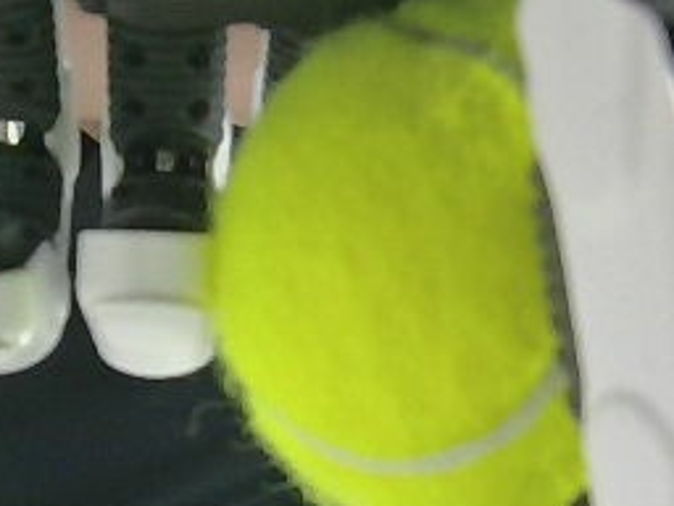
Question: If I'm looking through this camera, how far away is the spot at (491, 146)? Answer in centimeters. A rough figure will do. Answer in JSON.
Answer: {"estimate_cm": 10}

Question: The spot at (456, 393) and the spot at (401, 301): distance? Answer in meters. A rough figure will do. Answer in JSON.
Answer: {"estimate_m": 0.01}

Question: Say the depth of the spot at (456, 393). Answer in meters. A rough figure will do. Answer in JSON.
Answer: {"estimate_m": 0.11}

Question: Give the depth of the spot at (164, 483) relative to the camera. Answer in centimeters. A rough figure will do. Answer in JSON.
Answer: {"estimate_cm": 95}

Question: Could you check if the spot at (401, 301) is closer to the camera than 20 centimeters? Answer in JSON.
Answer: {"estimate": true}

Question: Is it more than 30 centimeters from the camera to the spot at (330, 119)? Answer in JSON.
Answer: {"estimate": false}

